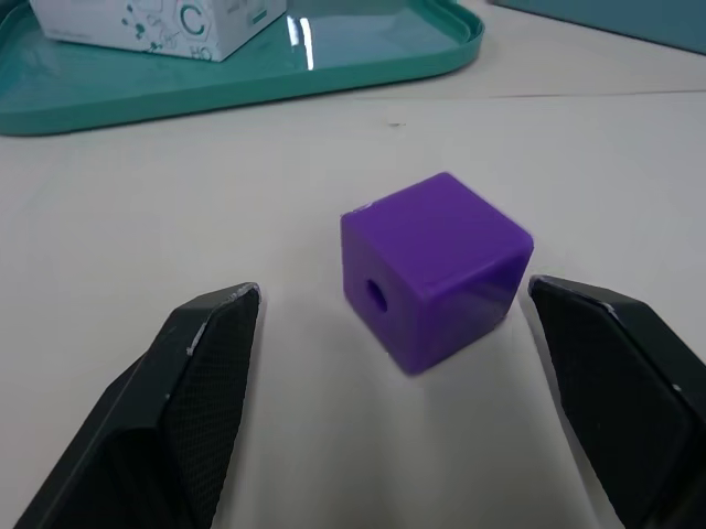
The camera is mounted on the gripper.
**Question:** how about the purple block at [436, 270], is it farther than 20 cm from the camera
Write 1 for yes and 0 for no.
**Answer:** 0

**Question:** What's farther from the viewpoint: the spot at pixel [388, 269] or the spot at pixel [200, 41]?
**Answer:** The spot at pixel [200, 41].

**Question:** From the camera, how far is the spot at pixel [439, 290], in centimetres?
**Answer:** Around 8.0 cm.

